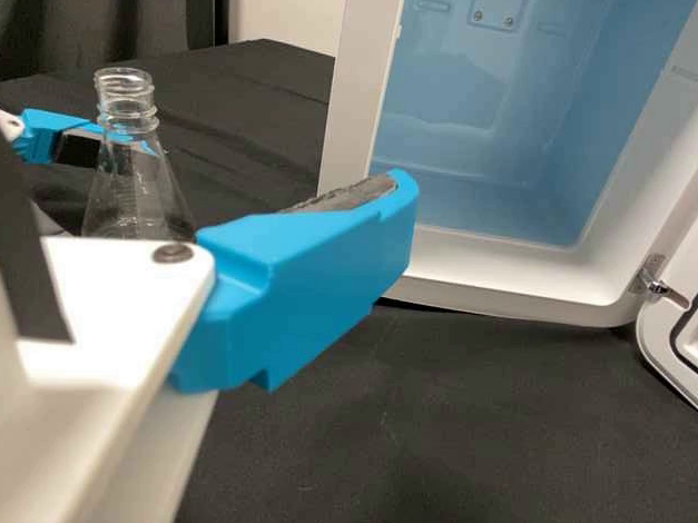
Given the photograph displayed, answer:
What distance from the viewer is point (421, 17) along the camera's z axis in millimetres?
428

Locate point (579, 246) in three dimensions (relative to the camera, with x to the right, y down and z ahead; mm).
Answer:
(203, -13, 432)

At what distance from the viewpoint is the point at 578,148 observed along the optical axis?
17.83 inches

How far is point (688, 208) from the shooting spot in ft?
1.090

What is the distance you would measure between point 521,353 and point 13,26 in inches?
34.36

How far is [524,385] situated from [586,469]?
0.063 metres

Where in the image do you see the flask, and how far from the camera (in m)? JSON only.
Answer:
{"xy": [128, 161], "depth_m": 0.261}

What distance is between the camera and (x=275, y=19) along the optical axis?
39.85 inches

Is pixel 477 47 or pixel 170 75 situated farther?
pixel 170 75

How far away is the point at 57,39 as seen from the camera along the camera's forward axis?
811 millimetres

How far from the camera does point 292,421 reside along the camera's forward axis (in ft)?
0.948

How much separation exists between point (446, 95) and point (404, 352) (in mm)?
263

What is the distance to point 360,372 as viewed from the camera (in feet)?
1.072

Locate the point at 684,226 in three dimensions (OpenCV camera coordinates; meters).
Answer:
(0.231, -0.024, 0.339)

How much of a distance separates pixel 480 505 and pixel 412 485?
0.037 metres

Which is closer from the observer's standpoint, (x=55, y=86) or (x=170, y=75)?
(x=55, y=86)

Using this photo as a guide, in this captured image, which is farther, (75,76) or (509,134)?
(75,76)

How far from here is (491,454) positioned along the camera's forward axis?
0.952ft
